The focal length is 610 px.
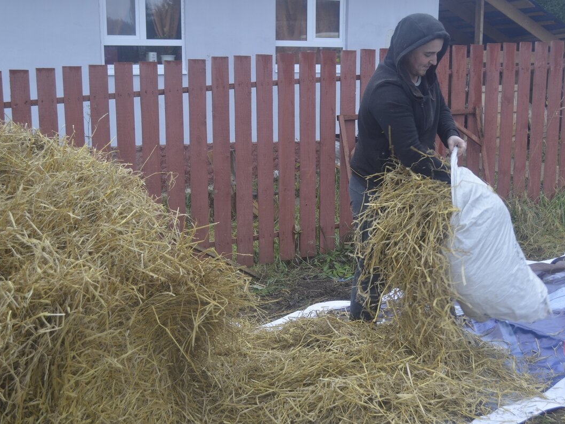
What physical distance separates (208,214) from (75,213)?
273cm

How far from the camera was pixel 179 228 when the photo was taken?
4998mm

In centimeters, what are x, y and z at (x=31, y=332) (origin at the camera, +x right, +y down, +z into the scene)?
(-81, 39, 195)

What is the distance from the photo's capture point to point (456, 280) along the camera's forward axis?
295 centimetres

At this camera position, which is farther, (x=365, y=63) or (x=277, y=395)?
(x=365, y=63)

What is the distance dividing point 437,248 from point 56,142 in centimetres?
184

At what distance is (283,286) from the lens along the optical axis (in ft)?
16.1

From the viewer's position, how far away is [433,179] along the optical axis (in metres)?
3.11

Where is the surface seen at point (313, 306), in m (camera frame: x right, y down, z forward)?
(0.21, 0.65, 4.16)

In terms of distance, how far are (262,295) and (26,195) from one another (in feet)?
8.84

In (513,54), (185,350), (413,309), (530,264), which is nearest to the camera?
(185,350)

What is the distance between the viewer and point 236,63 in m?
4.86

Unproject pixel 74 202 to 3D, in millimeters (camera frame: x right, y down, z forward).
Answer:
(-789, -37, 2308)

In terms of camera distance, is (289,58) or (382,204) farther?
(289,58)

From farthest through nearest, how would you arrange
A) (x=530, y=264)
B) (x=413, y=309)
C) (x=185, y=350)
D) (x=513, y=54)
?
(x=513, y=54)
(x=530, y=264)
(x=413, y=309)
(x=185, y=350)

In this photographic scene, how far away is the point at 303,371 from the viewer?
3.03 meters

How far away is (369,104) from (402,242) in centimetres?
77

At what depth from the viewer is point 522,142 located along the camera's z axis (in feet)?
20.4

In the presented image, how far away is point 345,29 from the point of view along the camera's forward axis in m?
7.99

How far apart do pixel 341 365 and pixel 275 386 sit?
365mm

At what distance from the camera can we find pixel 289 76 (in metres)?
5.05

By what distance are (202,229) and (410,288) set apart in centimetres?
243

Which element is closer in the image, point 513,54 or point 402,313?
point 402,313
